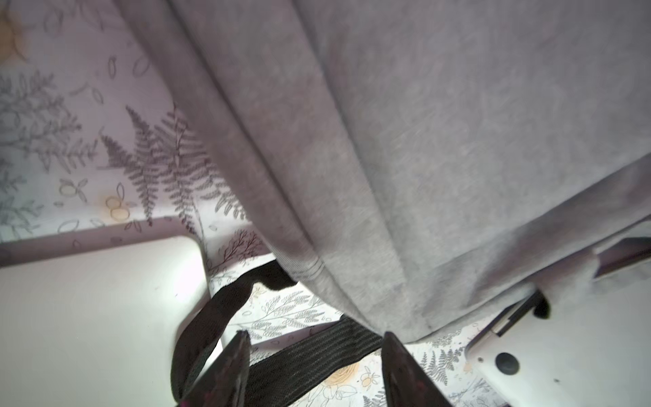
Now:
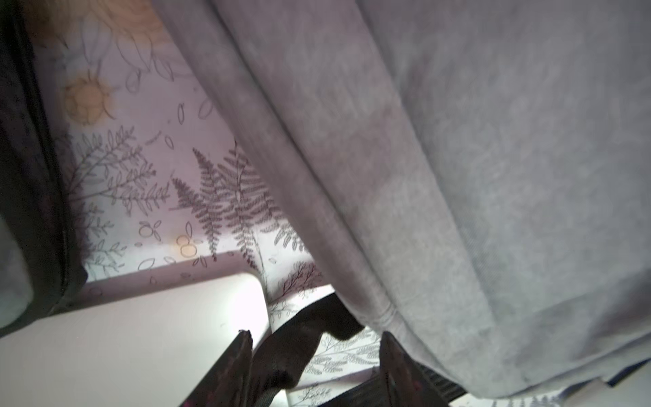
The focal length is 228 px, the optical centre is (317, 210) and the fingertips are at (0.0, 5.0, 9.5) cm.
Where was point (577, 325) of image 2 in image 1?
[466, 279]
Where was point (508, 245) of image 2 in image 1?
[410, 208]
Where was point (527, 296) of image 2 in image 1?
[426, 253]
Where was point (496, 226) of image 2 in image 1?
[401, 190]
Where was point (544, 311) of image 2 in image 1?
[441, 267]
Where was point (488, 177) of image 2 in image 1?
[392, 148]
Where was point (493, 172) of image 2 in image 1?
[396, 143]
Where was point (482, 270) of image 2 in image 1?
[394, 231]
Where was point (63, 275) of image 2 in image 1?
out of view
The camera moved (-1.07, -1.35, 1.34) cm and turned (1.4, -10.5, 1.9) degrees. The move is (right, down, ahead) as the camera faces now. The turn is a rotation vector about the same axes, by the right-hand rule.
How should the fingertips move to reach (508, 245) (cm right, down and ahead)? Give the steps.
Same point in image 1: (410, 208)
Lens distortion: small
Corrected for the turn = (410, 208) rotated by (-1.4, 10.5, -1.9) degrees = (463, 210)
Parallax in x = 463 − 508 = -45 px
Pixels from centre = 463 − 317 = 146 px
Depth = (focal length × move right − pixels from centre × move ahead) / parallax = (228 × (-1.07) − 146 × 1.34) / (-45) = (-243.96 − 195.64) / (-45) = -439.6 / (-45) = 9.8 cm
Right of the camera = (x − centre x) × depth / focal length = (508 − 317) × 9.8 / 228 = 8.2 cm
Down from the camera = (y − centre y) × depth / focal length = (245 − 210) × 9.8 / 228 = 1.5 cm
From the fingertips = (right, down, depth) − fingertips = (8.2, 1.5, 9.8) − (0.0, 5.0, 9.5) = (8.2, -3.5, 0.3) cm
Would the fingertips close on that exact spot? no
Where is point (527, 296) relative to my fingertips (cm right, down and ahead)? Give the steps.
Same point in image 1: (426, 253)
Lens distortion: small
Corrected for the turn = (426, 253) rotated by (-1.4, 10.5, -1.9) degrees = (485, 259)
Parallax in x = 485 − 527 = -42 px
Pixels from centre = 485 − 317 = 168 px
Depth = (focal length × move right − pixels from centre × move ahead) / parallax = (228 × (-1.07) − 168 × 1.34) / (-42) = (-243.96 − 225.12) / (-42) = -469.08 / (-42) = 11.2 cm
Right of the camera ≈ 10.3 cm
Down from the camera ≈ 3.9 cm
From the fingertips = (right, down, depth) − fingertips = (10.3, 3.9, 11.2) − (0.0, 5.0, 9.5) = (10.3, -1.1, 1.7) cm
Would the fingertips close on that exact spot? no
